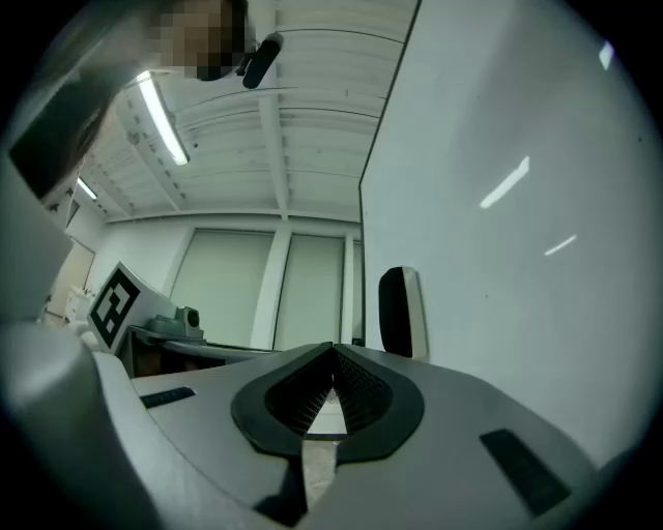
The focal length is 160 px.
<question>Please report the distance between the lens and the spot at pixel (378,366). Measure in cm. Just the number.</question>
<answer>6.9</answer>
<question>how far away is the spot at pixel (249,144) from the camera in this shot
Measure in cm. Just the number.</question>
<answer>106.3</answer>
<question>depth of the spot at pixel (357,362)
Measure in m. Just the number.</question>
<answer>0.076</answer>
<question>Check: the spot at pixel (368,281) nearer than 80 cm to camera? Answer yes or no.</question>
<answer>Yes</answer>
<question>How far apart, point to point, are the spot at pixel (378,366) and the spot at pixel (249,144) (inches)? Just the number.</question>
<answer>64.9</answer>
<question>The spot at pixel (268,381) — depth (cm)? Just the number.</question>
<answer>5.3</answer>
